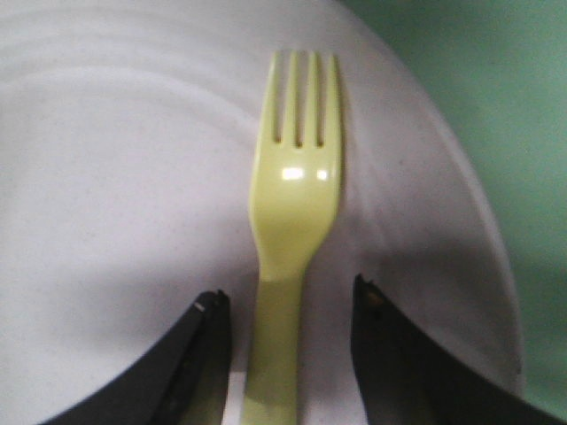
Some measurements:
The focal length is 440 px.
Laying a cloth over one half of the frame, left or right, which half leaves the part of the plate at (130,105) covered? Left
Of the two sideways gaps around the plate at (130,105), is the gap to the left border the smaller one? Yes
